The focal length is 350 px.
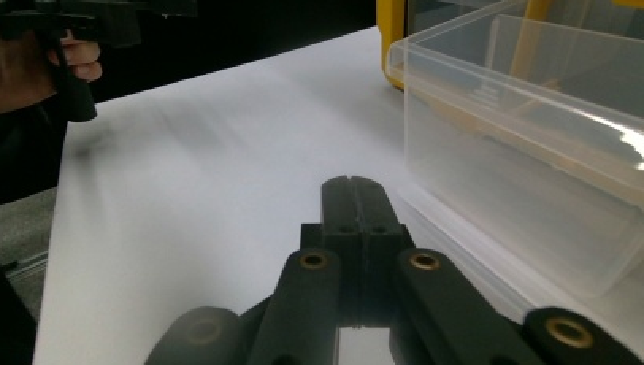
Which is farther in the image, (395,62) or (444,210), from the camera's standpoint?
(444,210)

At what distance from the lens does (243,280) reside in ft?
0.630

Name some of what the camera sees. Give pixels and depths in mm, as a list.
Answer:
- drawer (530,129): 121 mm

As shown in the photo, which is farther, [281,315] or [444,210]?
[444,210]

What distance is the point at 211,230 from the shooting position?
224 mm

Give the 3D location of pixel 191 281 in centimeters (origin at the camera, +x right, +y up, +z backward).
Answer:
(-7.4, -5.6, -19.5)

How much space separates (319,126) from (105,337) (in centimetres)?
21.8

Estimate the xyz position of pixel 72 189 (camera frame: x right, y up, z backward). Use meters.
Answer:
(-0.200, -0.006, -0.273)

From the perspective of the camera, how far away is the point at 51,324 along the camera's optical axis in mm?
183

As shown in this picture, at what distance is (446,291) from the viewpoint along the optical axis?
0.060m

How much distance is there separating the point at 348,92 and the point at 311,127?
0.239 ft

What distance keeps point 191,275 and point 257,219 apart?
5.3cm

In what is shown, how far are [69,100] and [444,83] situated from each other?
304 millimetres

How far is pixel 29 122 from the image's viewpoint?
12.88 inches

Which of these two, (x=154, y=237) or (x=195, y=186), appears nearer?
(x=154, y=237)

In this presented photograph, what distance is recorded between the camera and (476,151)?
166mm

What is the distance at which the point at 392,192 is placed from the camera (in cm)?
23.5

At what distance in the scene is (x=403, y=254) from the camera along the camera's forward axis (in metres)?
0.072
